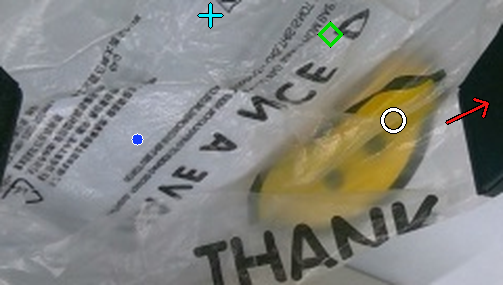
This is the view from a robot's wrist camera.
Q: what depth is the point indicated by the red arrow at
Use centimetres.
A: 8.2 centimetres
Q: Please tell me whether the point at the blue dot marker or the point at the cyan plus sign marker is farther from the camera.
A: the point at the blue dot marker
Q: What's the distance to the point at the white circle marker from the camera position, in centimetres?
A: 19.9 centimetres
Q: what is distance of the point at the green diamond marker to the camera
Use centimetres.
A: 16.9 centimetres
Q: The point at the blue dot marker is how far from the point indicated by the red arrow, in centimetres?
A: 15.2 centimetres
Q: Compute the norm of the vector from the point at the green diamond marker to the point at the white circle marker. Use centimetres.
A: 5.4 centimetres
